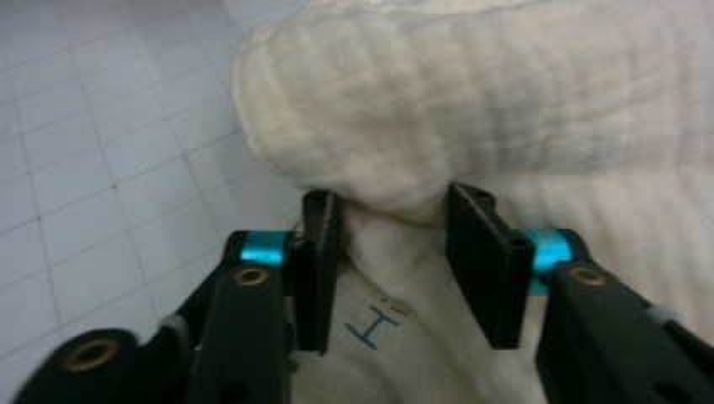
Judging from the image, how far is the spot at pixel (202, 145) from the cloth at (472, 93)?
9.3cm
Judging from the image, how far is the spot at pixel (371, 64) from the spot at pixel (379, 64)?
0.2cm
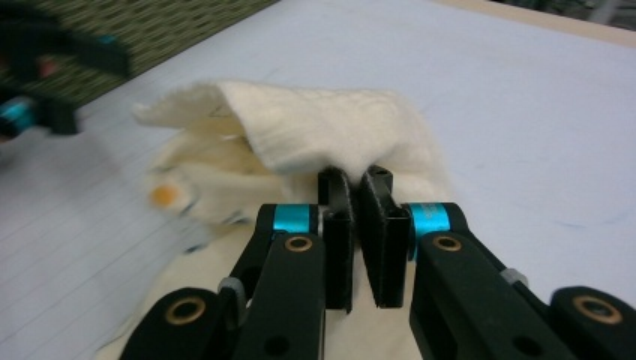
Judging from the image, how far is the spot at pixel (230, 48) from the spot at pixel (381, 327)?
31.7cm
Judging from the image, how far is the spot at pixel (468, 194) from the spot at pixel (110, 291)?
21.6cm
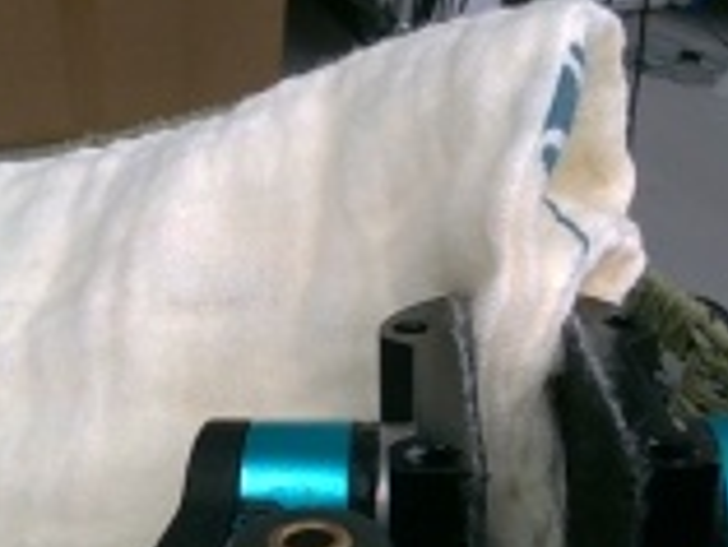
Judging from the image, how far is the spot at pixel (229, 183) from the towel at (2, 419)?
4.2cm
Judging from the image, how far is the spot at pixel (164, 382) from the spot at pixel (99, 400)?
0.8cm
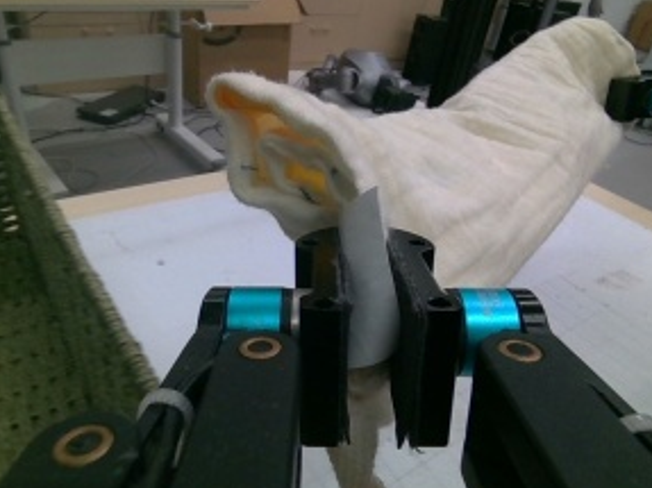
Judging from the image, how far is the cloth at (466, 169) from the spot at pixel (85, 221)?
36.4cm
Judging from the image, how far is the spot at pixel (32, 228) from the spot at pixel (623, 362)?
43.7cm
